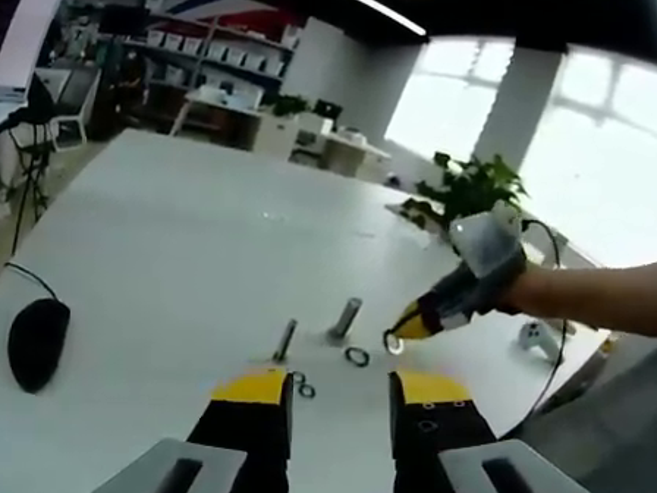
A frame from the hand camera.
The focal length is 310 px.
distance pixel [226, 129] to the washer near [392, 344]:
197 in.
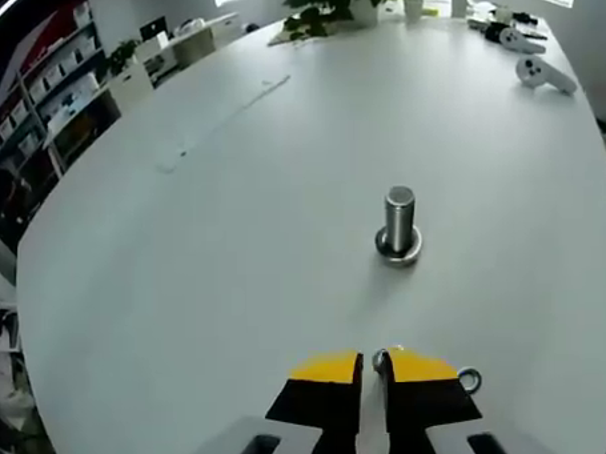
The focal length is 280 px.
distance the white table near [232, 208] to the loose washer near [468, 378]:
11 in.
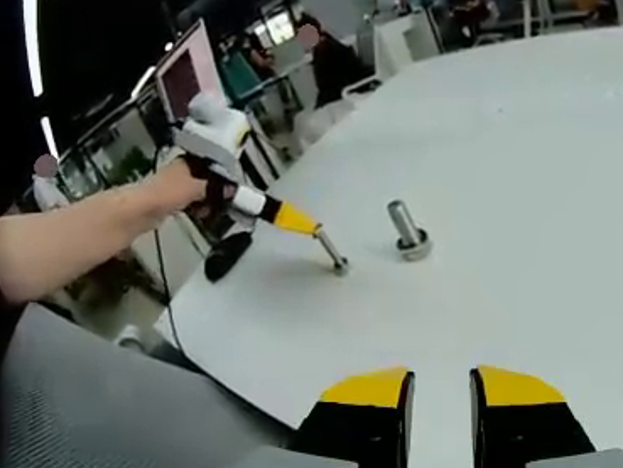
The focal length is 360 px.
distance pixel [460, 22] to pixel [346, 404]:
201 in.
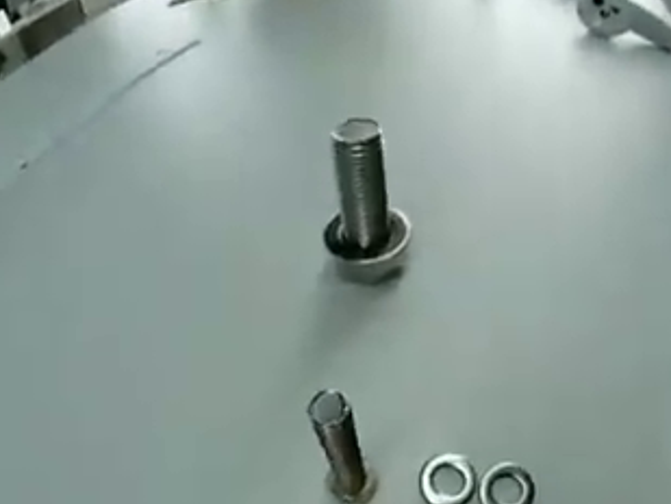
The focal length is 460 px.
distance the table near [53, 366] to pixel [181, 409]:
3 in.
